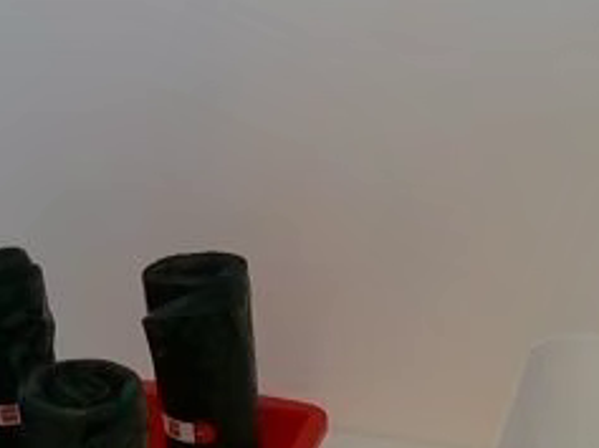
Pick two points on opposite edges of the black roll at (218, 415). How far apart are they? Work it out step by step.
Actual size ≈ 4.1 cm
Endpoints: (164, 420), (255, 413)
Size in the image = √((255 − 164)² + (420 − 413)²) = 91 px
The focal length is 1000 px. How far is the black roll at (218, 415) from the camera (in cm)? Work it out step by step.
Distance = focal length × actual size / size in the image = 1000 × 4.1 / 91 = 45.1 cm
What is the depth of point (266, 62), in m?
0.550
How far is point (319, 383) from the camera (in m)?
0.619
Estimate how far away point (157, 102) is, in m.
0.578
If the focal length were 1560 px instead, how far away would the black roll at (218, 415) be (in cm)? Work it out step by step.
Distance = focal length × actual size / size in the image = 1560 × 4.1 / 91 = 70.3 cm
